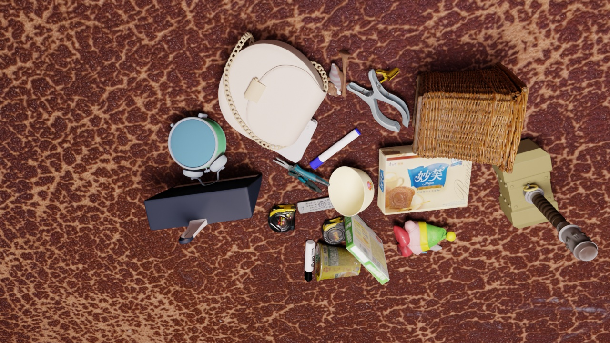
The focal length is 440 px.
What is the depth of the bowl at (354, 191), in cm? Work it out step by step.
Edges: (348, 166), (348, 216)
Real size across the line of sight: about 11.9 cm
Size in pixels = 216 - 166 = 50 px
Depth = focal length * real size / size in pixels = 440 * 11.9 / 50 = 104.7 cm
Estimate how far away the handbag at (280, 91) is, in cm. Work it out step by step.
Edges: (226, 62), (314, 115)
Real size across the line of sight: about 22.3 cm
Size in pixels = sqrt((314 - 226)^2 + (115 - 62)^2) = 103 px
Depth = focal length * real size / size in pixels = 440 * 22.3 / 103 = 95.3 cm
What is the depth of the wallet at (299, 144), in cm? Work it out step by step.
Edges: (278, 153), (316, 120)
Real size across the line of sight: about 12.0 cm
Size in pixels = sqrt((316 - 278)^2 + (153 - 120)^2) = 50 px
Depth = focal length * real size / size in pixels = 440 * 12.0 / 50 = 105.6 cm
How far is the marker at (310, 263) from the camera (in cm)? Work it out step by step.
Edges: (310, 239), (308, 281)
Real size across the line of sight: about 11.4 cm
Size in pixels = sqrt((310 - 308)^2 + (281 - 239)^2) = 42 px
Depth = focal length * real size / size in pixels = 440 * 11.4 / 42 = 119.4 cm
